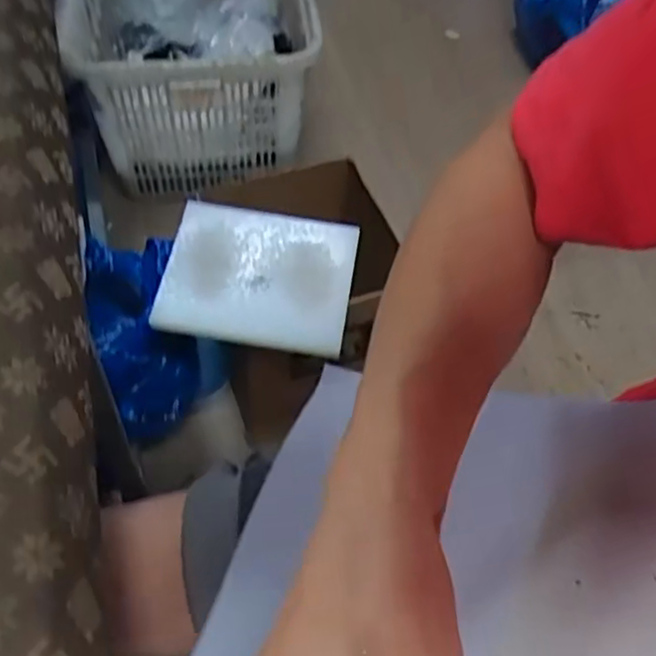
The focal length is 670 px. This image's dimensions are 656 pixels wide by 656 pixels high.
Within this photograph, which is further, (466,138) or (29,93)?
(466,138)

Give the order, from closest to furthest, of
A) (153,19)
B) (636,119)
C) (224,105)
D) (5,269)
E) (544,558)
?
(636,119) < (544,558) < (5,269) < (224,105) < (153,19)

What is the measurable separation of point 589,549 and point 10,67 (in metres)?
0.464

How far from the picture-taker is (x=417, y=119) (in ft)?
5.715

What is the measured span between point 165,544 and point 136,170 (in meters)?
1.024

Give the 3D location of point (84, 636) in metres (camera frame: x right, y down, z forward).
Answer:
(-0.105, 0.134, 0.274)

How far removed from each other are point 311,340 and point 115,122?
653mm

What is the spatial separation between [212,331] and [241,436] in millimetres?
378

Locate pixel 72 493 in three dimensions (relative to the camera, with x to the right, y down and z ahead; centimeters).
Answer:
(-12.1, 7.8, 30.4)

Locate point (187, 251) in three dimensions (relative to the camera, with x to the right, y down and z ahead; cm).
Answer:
(-18.7, -9.9, 89.1)

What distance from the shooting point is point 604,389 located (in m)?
1.275

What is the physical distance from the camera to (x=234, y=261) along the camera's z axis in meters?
0.875

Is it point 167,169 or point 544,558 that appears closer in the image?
point 544,558

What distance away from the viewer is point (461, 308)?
304 millimetres

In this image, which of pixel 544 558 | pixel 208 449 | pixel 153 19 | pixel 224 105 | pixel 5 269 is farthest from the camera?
pixel 153 19

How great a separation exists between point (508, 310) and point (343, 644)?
7.29 inches

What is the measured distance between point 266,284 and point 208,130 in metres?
0.512

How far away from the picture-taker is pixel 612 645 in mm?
262

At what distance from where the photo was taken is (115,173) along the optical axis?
128.1 centimetres

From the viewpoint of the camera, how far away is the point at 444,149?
1.814m

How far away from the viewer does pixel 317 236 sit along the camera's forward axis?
0.897 metres

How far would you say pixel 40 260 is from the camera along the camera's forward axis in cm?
37.6

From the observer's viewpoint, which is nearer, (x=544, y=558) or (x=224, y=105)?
(x=544, y=558)
